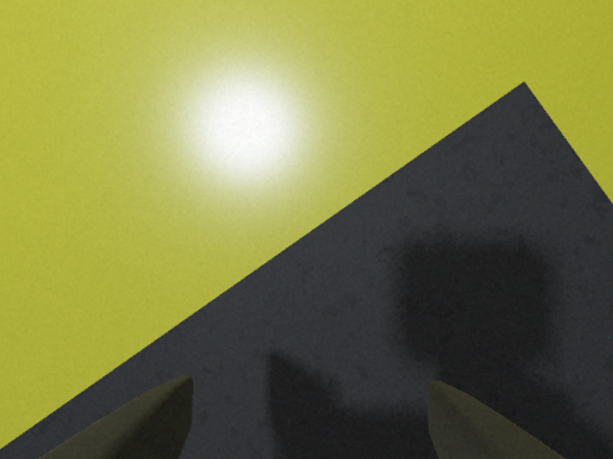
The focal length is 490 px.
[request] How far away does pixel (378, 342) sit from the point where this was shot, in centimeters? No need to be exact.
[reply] 22 cm
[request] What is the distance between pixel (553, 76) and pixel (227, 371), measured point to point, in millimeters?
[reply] 189 mm
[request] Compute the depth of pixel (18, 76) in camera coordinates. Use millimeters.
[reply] 217 mm
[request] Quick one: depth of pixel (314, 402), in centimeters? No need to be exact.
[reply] 22 cm
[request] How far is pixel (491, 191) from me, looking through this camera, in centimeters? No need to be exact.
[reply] 21 cm
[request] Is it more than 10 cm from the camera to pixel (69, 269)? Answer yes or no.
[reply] yes
